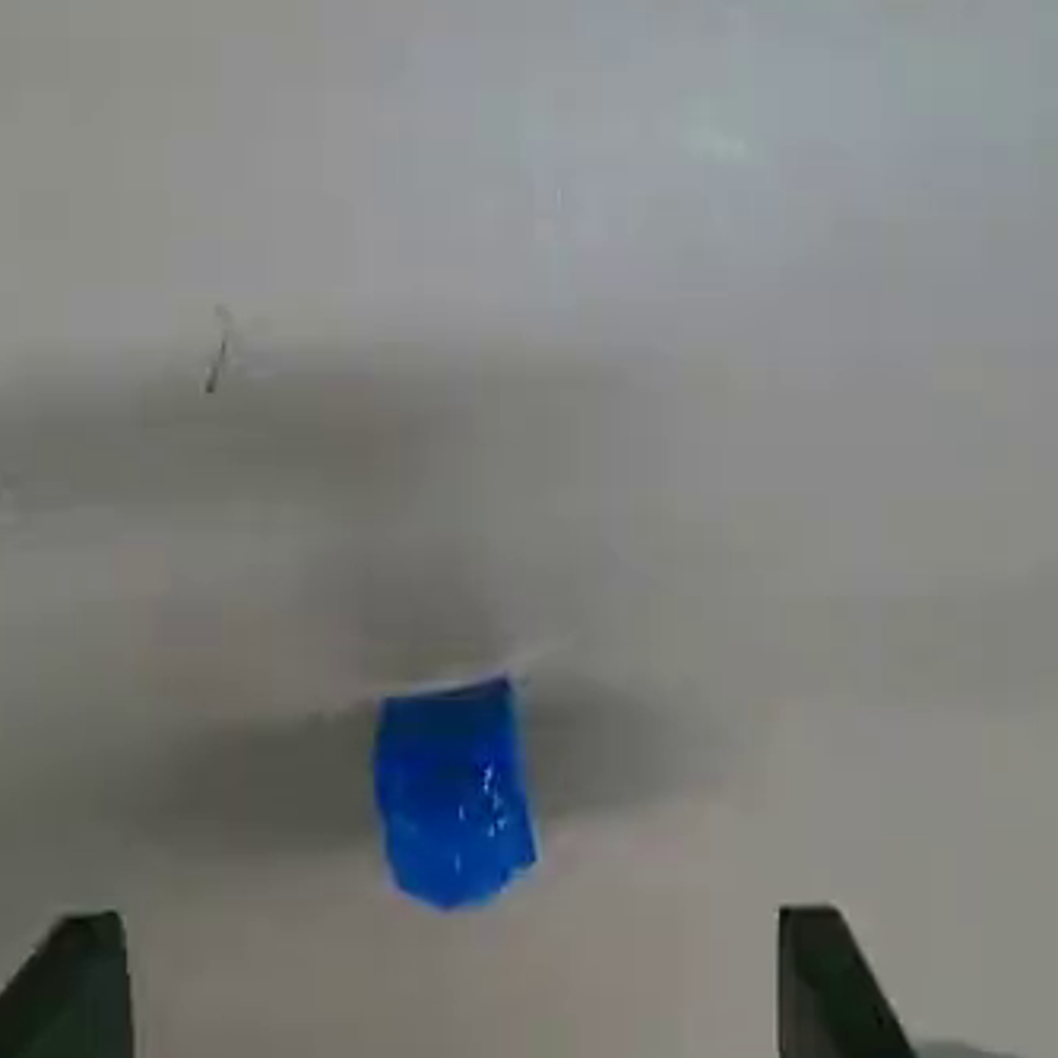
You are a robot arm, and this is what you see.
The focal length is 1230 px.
Q: Would the loose blue block at (451, 793) go between two walls 8 cm apart?
1) Yes 2) No
A: 1)
Q: Tell me the distance from the viewpoint to the loose blue block at (451, 793).
1) 49.3 cm 2) 24.7 cm
A: 2)
